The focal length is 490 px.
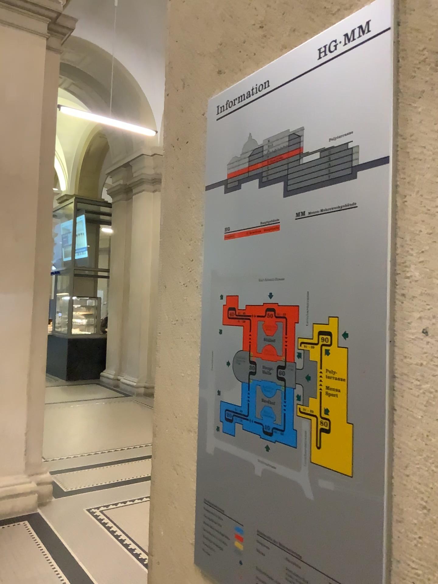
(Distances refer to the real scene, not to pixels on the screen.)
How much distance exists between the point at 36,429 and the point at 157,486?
134 inches

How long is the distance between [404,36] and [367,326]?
372 mm

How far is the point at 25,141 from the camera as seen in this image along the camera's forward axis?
4004mm

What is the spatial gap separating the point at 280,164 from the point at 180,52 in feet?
1.59

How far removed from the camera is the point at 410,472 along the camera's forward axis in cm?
58

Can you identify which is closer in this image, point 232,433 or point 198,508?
point 232,433

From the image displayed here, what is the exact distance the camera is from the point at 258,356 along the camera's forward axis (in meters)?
0.81

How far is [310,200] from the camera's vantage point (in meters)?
0.73

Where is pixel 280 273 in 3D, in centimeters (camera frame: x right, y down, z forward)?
(10, -2, 77)

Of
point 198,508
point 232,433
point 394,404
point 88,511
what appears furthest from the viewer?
point 88,511

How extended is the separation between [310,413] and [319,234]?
26 centimetres

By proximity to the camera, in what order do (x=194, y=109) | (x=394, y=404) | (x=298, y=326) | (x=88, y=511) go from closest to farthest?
(x=394, y=404) < (x=298, y=326) < (x=194, y=109) < (x=88, y=511)

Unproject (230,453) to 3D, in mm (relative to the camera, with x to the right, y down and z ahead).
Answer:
(22, 294, 851)

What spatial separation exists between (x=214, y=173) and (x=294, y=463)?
54cm

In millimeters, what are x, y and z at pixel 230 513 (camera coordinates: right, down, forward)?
(21, 394, 842)

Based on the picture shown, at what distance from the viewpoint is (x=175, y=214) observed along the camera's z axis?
1.08 m

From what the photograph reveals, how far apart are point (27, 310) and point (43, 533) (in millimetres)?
1675

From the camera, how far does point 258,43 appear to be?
870 mm

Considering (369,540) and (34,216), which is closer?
(369,540)

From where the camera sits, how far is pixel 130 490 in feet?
14.1

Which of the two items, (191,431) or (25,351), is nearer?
(191,431)

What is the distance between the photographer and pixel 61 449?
4.78 m

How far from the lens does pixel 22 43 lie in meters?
4.03
